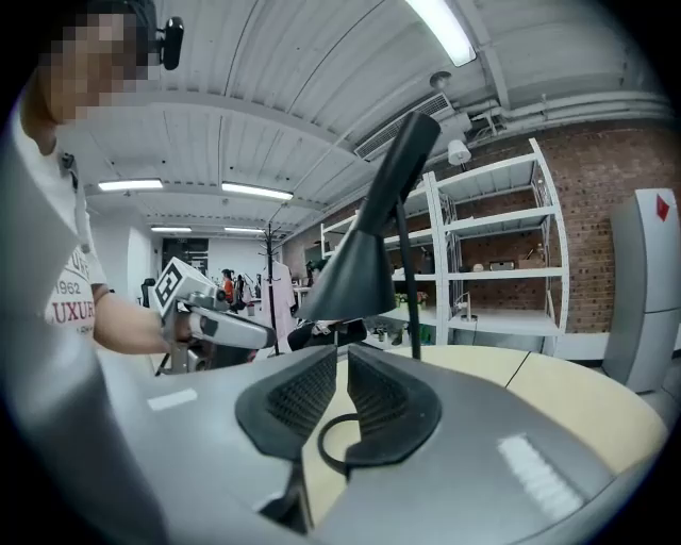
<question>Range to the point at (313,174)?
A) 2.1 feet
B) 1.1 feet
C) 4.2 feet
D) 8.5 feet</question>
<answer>D</answer>
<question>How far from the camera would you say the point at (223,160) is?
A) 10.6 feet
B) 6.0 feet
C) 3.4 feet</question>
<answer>B</answer>
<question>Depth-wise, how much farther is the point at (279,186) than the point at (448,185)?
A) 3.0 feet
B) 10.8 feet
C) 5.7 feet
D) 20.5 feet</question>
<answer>C</answer>
